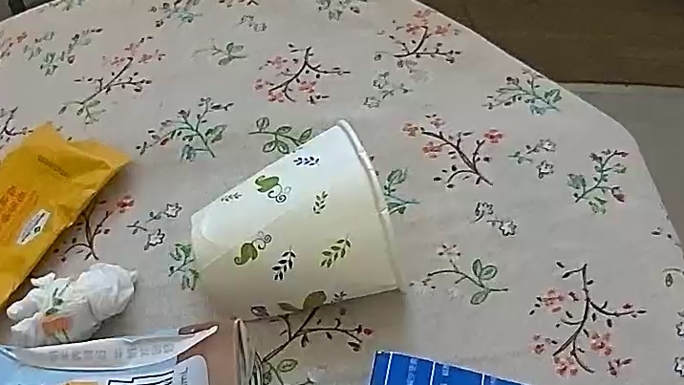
Question: If you faced the camera, which of your ears, right or left, would be farther from the yellow wrapper? Answer in JSON.
Answer: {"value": "left"}

Question: Compared with panning right, does panning the camera left carry more or less chance of the yellow wrapper blocking the middle of the view? Answer in JSON.
Answer: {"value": "more"}

